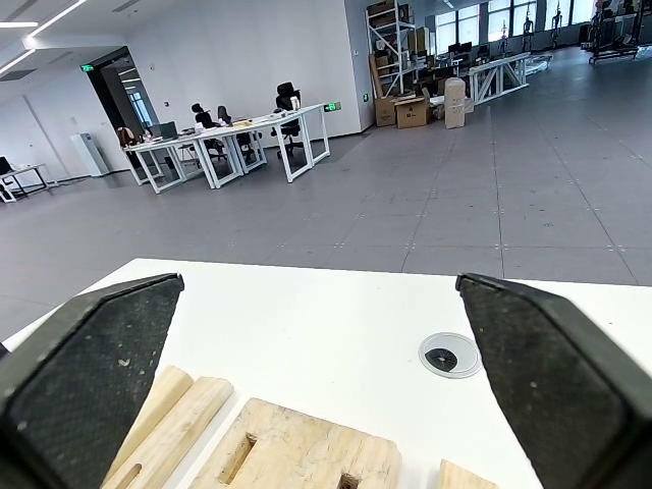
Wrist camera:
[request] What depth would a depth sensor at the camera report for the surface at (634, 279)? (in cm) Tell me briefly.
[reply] Close to 128.3cm.
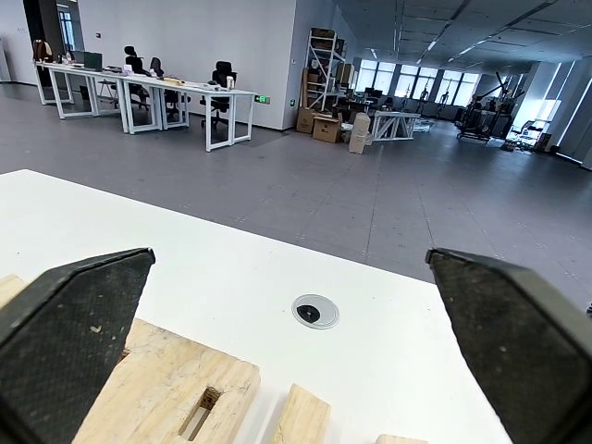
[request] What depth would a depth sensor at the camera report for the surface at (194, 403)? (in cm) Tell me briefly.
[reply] Close to 20.7cm.
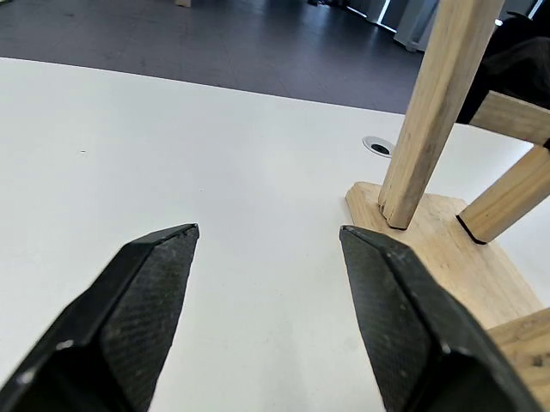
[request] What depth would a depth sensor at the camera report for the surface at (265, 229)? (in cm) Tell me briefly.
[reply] Close to 23.0cm.
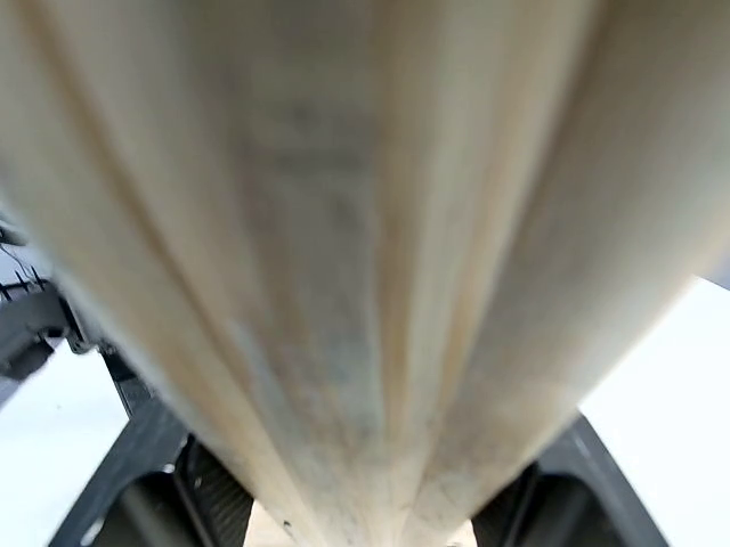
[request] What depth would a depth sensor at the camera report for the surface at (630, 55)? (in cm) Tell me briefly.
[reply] Close to 3.9cm.
